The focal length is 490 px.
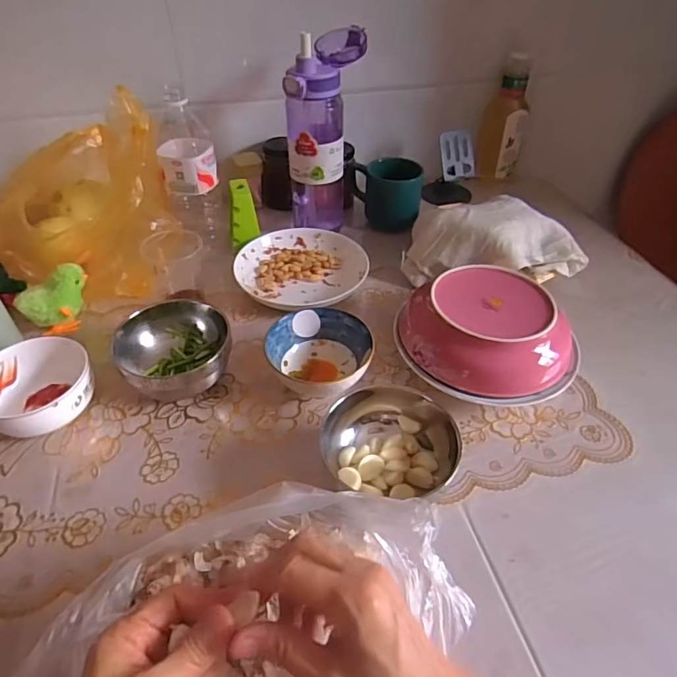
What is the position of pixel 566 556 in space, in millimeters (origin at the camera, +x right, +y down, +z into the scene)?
(186, 178, 399)

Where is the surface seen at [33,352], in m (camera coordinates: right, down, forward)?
(-0.322, 0.015, 0.516)

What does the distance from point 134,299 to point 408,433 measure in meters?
0.40

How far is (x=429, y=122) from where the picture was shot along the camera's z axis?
86.1 cm

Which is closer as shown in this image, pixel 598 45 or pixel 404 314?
pixel 404 314

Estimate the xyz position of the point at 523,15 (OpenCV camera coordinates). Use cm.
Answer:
(59.4, -103.5, 156.7)

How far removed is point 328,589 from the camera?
24.3cm

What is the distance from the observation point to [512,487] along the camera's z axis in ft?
1.47

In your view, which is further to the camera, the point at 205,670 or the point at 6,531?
the point at 6,531

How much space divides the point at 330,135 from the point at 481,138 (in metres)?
0.34

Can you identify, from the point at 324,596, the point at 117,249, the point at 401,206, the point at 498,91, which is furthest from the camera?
the point at 498,91

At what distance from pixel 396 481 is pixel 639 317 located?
41.0 cm

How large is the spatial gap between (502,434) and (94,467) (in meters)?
0.40

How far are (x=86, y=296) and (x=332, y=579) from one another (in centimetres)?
53.7

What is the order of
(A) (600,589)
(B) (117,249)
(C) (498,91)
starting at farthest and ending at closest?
(C) (498,91), (B) (117,249), (A) (600,589)

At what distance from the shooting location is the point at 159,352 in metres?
0.53

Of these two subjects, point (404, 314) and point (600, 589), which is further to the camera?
point (404, 314)

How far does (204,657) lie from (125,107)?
0.50 metres

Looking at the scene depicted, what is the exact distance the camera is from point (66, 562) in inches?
15.55

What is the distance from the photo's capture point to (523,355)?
0.50 metres

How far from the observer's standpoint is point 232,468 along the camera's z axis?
46.0 centimetres

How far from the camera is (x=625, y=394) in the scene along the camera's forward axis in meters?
0.53

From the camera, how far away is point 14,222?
1.873 ft
